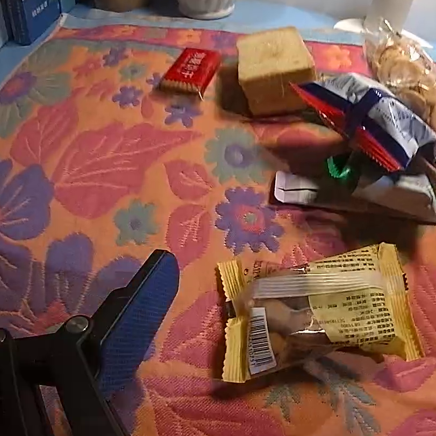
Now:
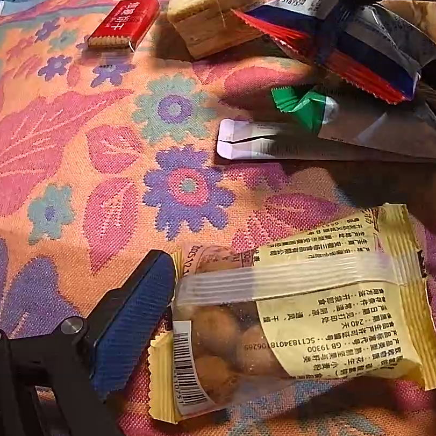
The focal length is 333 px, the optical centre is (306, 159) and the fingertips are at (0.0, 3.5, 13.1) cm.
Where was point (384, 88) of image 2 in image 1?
[387, 160]
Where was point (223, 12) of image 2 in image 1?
[284, 85]
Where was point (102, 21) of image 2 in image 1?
[172, 65]
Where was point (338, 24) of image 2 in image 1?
[364, 109]
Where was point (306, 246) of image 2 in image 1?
[338, 264]
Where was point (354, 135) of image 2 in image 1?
[370, 194]
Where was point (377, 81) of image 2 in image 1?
[383, 154]
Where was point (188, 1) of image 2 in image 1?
[256, 70]
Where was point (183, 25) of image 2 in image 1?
[250, 89]
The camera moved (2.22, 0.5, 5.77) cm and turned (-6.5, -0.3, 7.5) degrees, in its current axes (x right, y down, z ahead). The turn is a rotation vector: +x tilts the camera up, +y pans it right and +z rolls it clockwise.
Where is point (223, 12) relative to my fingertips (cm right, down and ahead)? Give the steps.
In image 1: (284, 85)
Lens distortion: too large to triangulate
Depth by eye ~ 16.6 cm
Right of the camera ~ -4.6 cm
Down from the camera ~ -8.1 cm
Offset = (right, down, depth) - fingertips = (-4.6, -8.1, 16.6) - (0.0, 3.5, 13.1) = (-4.6, -11.6, 3.5) cm
If I closed now, would that point be between the fingertips? no
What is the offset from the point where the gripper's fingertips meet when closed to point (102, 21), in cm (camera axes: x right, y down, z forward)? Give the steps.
In image 1: (172, 65)
Lens distortion: too large to triangulate
Depth by eye ~ 18.7 cm
Right of the camera ~ -14.3 cm
Down from the camera ~ -9.7 cm
Offset = (right, down, depth) - fingertips = (-14.3, -9.7, 18.7) - (0.0, 3.5, 13.1) = (-14.3, -13.2, 5.6) cm
If I closed now, would that point be between the fingertips? no
